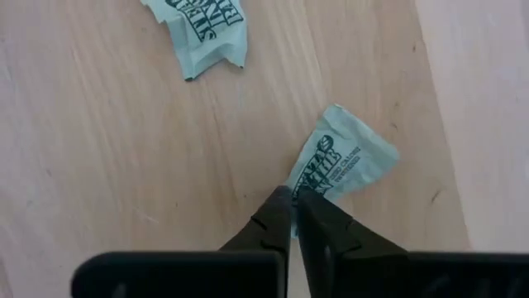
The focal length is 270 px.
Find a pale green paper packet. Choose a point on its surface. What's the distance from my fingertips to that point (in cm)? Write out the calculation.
Where the fingertips would meet: pixel (292, 198), depth ≈ 10.9 cm
Pale green paper packet: pixel (348, 156), depth ≈ 11.0 cm
Forward = object depth - fingertip depth = 11.0 - 10.9 = 0.1 cm
Right of the fingertips ≈ 2.3 cm
Down from the fingertips ≈ -1.7 cm
Straight-line distance = sqrt(forward^2 + right^2 + down^2) = sqrt(0.1^2 + 2.3^2 + (-1.7)^2) = 2.9 cm
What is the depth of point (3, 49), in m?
0.09
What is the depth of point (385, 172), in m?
0.11
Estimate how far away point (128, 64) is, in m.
0.10
